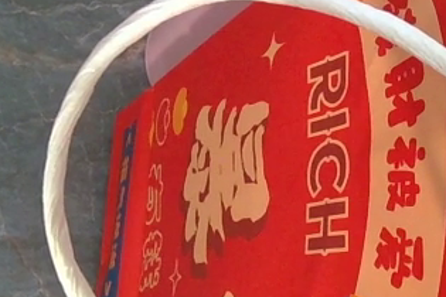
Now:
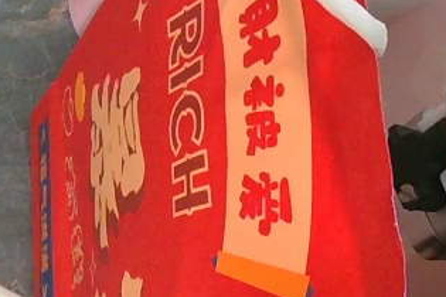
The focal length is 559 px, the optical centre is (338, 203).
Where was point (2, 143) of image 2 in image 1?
[72, 172]
